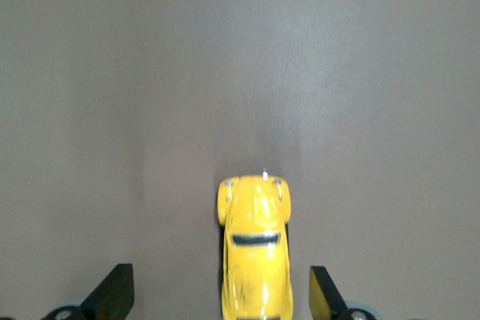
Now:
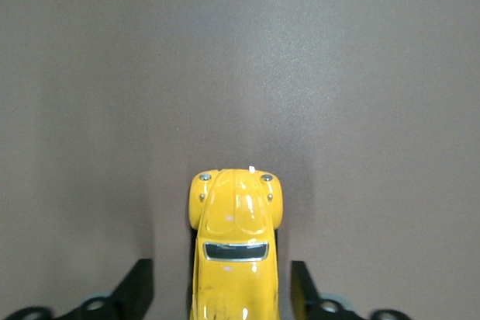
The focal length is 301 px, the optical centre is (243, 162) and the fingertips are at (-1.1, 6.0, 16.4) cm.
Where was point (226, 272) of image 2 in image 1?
[248, 256]
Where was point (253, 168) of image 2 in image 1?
[266, 173]
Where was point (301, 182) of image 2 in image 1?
[306, 184]
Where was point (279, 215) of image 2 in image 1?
[288, 211]
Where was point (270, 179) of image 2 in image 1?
[280, 183]
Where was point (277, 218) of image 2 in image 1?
[287, 214]
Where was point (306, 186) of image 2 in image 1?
[310, 188]
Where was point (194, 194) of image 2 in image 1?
[221, 198]
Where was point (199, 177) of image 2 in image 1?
[224, 184]
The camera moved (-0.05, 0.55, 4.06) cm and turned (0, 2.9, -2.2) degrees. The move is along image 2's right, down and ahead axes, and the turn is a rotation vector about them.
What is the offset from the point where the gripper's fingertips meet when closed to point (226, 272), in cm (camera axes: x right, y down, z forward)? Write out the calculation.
Same point in image 1: (248, 256)
Lens distortion: small
With the camera's turn undone = (248, 256) rotated by (0, -2.9, 2.2) degrees = (229, 256)
Disparity in y = 256 - 272 = -16 px
Pixels from centre = 256 - 162 = 94 px
Depth = (focal length * move down - pixels from centre * move ahead) / disparity = (301 * 0.55 - 94 * 4.06) / (-16) = (165.55 - 381.64) / (-16) = -216.09 / (-16) = 13.5 cm
Right of the camera = (x - centre x) * depth / focal length = (226 - 243) * 13.5 / 301 = -0.8 cm
Down from the camera = (y - centre y) * depth / focal length = (272 - 162) * 13.5 / 301 = 4.9 cm
Offset = (right, down, depth) - fingertips = (-0.8, 4.9, 13.5) - (-1.1, 6.0, 16.4) = (0.3, -1.1, -2.9) cm
If I closed now, would that point be between the fingertips? maybe
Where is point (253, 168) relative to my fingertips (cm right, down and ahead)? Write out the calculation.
Same point in image 1: (266, 173)
Lens distortion: small
With the camera's turn undone = (266, 173) rotated by (0, -2.9, 2.2) degrees = (250, 174)
Disparity in y = 174 - 168 = 6 px, too small to triangulate
Depth by eye ≈ 16.3 cm
Right of the camera = (x - centre x) * depth / focal length = (253 - 243) * 16.3 / 301 = 0.5 cm
Down from the camera = (y - centre y) * depth / focal length = (168 - 162) * 16.3 / 301 = 0.3 cm
Offset = (right, down, depth) - fingertips = (0.5, 0.3, 16.3) - (-1.1, 6.0, 16.4) = (1.6, -5.7, -0.1) cm
If I closed now, would that point be between the fingertips? no
